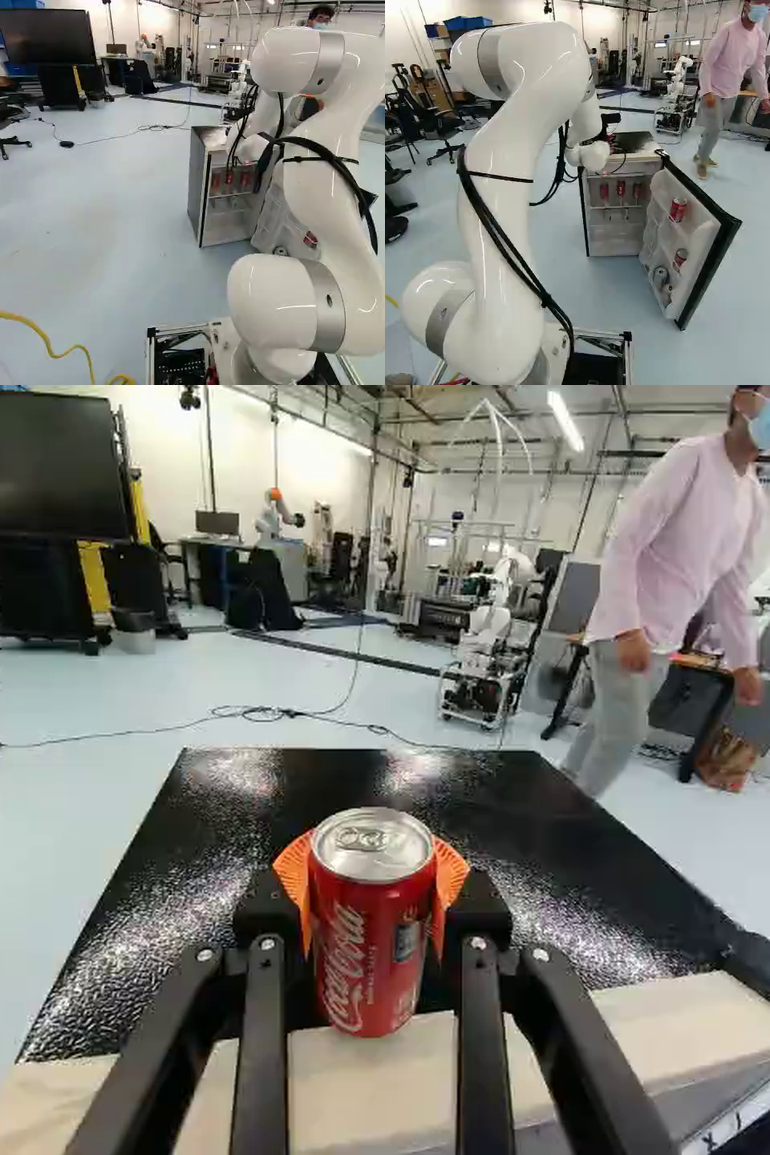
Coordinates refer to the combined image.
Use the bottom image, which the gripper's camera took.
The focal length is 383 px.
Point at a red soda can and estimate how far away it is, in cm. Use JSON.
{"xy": [374, 931], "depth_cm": 16.2}
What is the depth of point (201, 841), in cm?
34.1
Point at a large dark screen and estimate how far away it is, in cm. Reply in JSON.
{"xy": [1, 467], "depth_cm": 255.1}
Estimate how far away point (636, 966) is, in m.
0.260
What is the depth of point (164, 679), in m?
3.043
